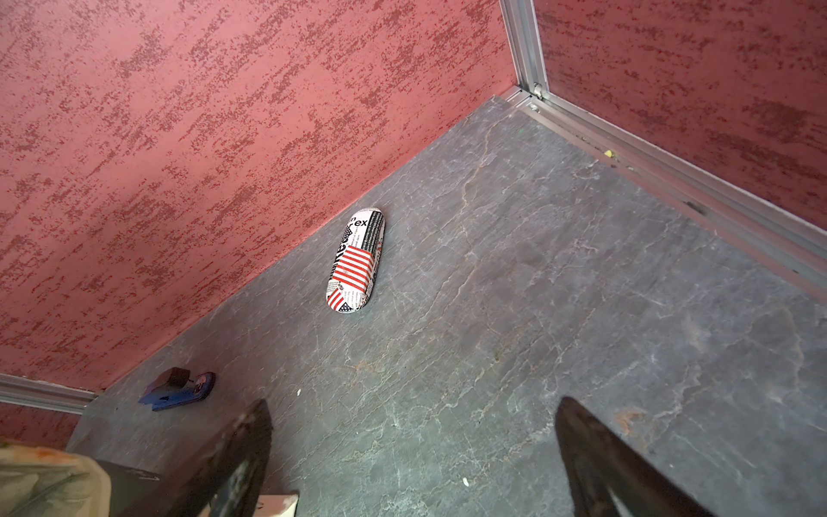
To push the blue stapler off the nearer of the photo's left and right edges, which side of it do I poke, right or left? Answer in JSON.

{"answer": "right"}

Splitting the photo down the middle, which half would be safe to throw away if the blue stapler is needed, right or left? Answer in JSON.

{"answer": "right"}

